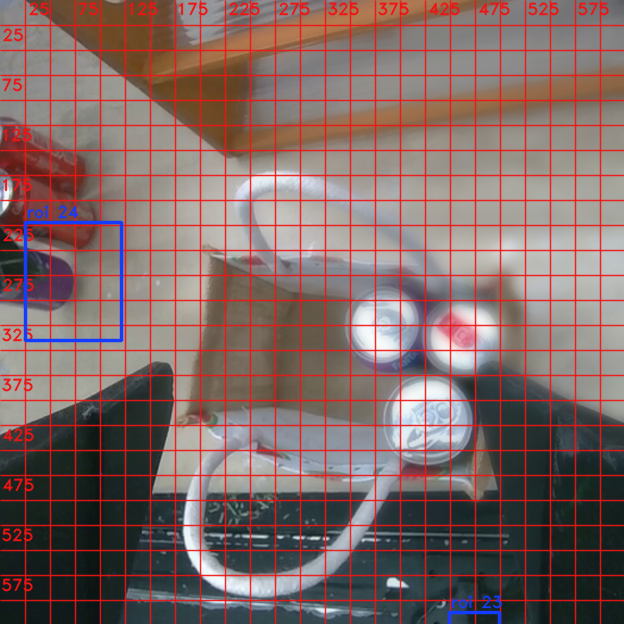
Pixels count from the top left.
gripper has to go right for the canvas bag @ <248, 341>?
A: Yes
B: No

B

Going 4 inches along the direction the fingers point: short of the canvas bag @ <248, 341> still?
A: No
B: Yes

B

